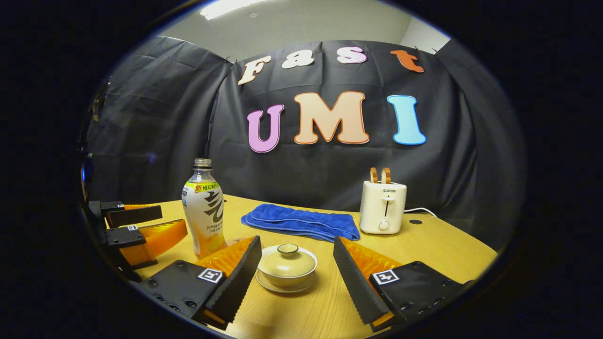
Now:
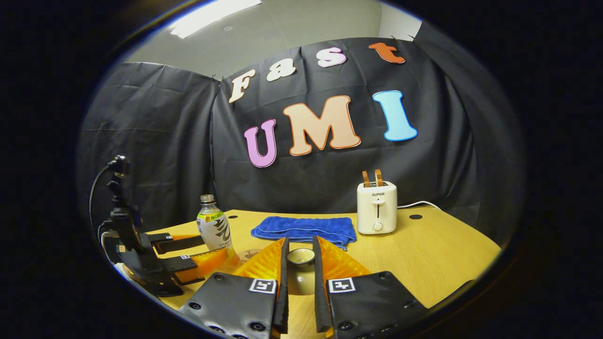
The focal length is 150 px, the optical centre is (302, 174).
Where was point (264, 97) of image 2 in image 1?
[275, 82]
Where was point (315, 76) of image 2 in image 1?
[333, 70]
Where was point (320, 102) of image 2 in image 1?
[334, 95]
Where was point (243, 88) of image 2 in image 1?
[255, 72]
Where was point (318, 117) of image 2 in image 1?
[330, 108]
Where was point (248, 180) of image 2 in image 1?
[243, 164]
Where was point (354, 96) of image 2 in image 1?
[369, 95]
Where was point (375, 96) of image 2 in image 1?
[389, 98]
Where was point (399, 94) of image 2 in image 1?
[414, 100]
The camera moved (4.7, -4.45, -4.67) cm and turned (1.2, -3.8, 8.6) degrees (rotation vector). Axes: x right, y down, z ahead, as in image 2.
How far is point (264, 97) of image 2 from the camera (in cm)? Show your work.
In image 1: (275, 82)
Lens distortion: too large to triangulate
Depth by eye ≈ 94.0 cm
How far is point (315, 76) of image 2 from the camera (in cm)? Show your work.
In image 1: (333, 70)
Lens distortion: too large to triangulate
Depth by eye ≈ 79.0 cm
